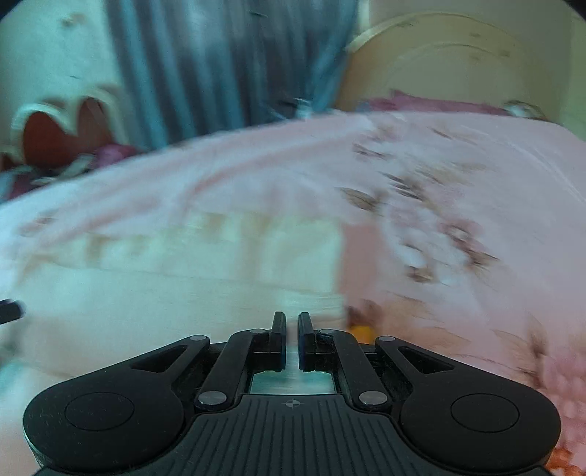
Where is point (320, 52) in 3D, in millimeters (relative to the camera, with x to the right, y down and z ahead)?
(140, -1018, 1107)

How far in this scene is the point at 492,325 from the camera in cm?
15.2

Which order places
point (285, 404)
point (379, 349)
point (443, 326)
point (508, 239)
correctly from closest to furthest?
1. point (285, 404)
2. point (379, 349)
3. point (443, 326)
4. point (508, 239)

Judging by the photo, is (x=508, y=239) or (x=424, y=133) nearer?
(x=508, y=239)

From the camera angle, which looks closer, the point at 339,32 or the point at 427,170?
the point at 427,170

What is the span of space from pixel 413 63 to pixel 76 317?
1682 millimetres

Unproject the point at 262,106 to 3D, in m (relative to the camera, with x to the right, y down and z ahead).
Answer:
(-0.161, -0.763, 1.268)

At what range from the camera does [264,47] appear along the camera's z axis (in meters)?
1.06

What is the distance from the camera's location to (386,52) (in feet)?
3.59

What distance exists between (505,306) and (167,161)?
46.1cm

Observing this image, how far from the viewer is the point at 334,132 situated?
14.72 inches

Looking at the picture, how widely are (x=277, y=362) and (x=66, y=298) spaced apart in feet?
0.84

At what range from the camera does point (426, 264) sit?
20.2cm

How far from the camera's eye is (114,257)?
245mm

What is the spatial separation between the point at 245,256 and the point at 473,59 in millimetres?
1809

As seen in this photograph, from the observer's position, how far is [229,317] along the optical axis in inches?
6.60

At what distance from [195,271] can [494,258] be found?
0.26m

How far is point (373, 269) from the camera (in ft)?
0.68

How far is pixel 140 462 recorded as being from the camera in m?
0.03

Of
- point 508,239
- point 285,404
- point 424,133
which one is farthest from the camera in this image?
point 424,133

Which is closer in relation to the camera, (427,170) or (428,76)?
(427,170)

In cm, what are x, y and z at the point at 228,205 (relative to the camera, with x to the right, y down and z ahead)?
(-6.8, -5.0, 28.1)

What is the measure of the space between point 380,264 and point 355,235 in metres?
0.04
